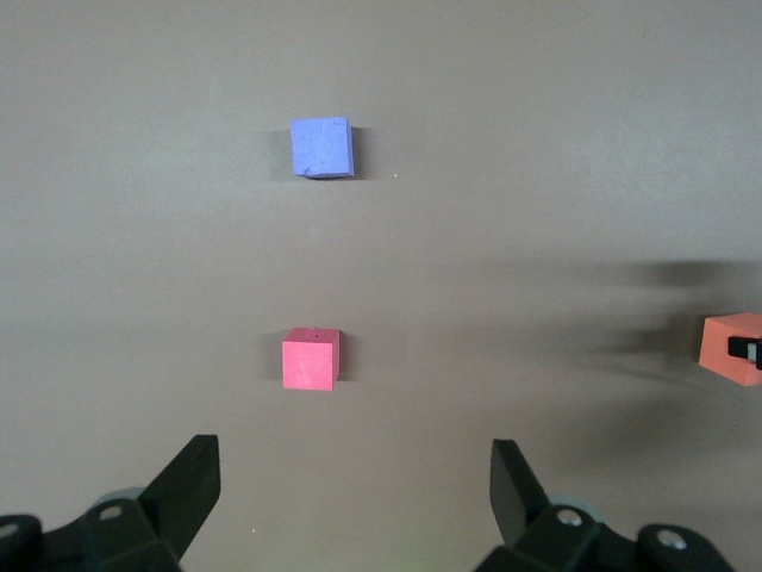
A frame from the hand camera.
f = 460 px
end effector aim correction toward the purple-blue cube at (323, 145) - 0.057 m to the left, 0.189 m up.
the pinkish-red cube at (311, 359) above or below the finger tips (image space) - Above.
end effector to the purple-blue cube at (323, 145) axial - 0.354 m.
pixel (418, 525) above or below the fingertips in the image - Below.
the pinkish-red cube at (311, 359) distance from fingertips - 0.389 m.
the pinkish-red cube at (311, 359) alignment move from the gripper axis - 0.077 m to the left, 0.052 m down.
